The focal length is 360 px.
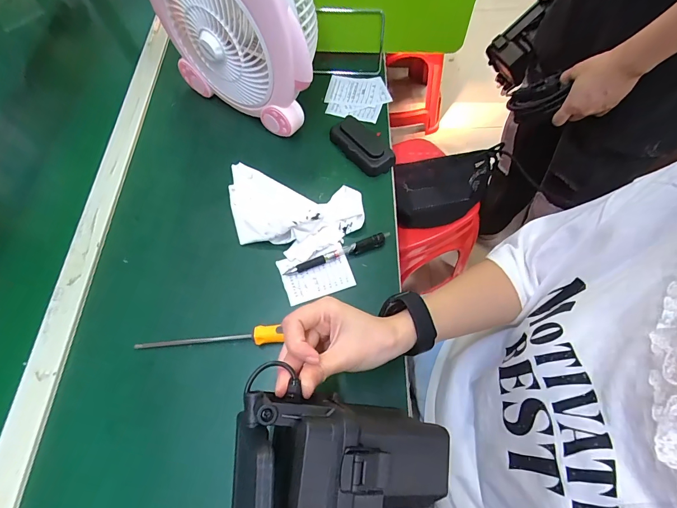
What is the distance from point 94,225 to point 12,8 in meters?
0.896

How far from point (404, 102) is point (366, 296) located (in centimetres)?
116.8

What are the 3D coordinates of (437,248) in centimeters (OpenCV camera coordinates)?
(22.6, -1.2, 82.1)

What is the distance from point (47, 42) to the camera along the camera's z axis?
1222 mm

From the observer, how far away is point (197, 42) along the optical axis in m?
0.493

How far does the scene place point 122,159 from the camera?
53.4 centimetres

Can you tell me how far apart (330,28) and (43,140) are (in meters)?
1.484

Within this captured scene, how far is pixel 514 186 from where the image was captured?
39.06 inches

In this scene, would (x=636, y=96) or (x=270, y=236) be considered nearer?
(x=270, y=236)

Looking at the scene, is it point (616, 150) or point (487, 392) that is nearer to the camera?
point (487, 392)

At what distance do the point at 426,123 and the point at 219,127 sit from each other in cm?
96.0

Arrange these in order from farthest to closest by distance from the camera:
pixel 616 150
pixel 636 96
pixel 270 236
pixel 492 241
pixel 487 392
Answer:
1. pixel 492 241
2. pixel 616 150
3. pixel 636 96
4. pixel 270 236
5. pixel 487 392

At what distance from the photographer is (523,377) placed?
0.343m

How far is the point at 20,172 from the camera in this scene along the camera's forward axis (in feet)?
4.962

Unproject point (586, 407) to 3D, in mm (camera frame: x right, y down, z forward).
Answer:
(184, 114, 267)

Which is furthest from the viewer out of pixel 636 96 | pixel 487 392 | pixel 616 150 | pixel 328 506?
pixel 616 150

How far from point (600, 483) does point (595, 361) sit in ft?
0.260

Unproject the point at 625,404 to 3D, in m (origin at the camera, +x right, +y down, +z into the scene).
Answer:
(0.187, 0.098, 0.234)

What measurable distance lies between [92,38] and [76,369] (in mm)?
1270

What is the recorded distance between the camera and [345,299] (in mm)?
447

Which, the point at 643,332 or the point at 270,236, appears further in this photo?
the point at 270,236

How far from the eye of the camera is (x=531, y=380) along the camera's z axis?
330 mm

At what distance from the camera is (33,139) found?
1482 millimetres
